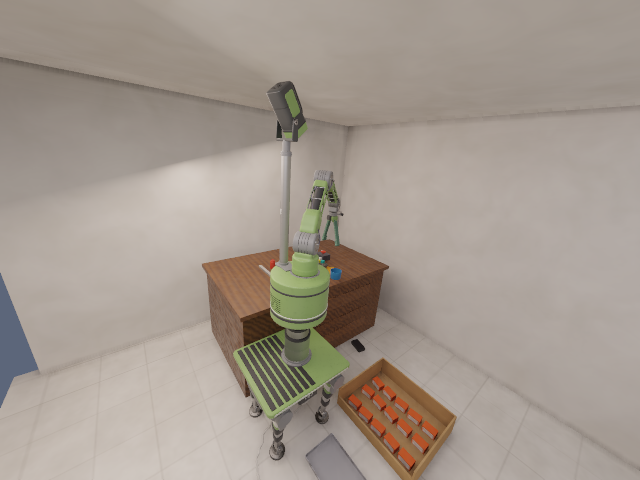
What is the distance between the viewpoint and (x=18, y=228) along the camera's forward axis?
5.139 ft

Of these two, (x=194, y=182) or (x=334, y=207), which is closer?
(x=334, y=207)

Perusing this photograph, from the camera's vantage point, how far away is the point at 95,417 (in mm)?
1599

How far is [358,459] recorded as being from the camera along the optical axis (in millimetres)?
1481

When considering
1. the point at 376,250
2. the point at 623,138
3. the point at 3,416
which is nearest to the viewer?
the point at 623,138

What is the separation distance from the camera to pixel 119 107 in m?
1.691

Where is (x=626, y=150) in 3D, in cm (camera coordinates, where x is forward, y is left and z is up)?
(139.0, -177.9, 52.0)

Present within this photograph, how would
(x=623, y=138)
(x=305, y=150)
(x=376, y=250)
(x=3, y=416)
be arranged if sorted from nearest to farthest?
1. (x=623, y=138)
2. (x=3, y=416)
3. (x=305, y=150)
4. (x=376, y=250)

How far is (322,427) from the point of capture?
64.67 inches

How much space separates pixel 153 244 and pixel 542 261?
10.118ft

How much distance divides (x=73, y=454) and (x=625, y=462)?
3462 mm

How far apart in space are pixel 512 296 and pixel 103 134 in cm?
330.2

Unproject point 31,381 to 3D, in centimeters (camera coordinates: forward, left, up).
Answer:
(180.3, 217.3, -106.6)

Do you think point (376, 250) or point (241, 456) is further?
point (376, 250)

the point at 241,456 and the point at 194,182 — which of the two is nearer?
the point at 241,456

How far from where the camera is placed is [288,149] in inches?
48.45

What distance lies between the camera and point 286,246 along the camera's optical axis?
1399 mm

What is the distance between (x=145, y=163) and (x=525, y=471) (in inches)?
132.08

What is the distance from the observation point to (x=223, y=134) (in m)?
2.153

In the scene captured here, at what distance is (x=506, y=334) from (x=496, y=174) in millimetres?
1319

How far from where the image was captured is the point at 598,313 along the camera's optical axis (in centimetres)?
157.1

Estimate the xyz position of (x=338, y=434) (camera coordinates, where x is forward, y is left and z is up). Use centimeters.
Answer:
(160.8, -12.4, -130.7)

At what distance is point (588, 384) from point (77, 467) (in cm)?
325.1
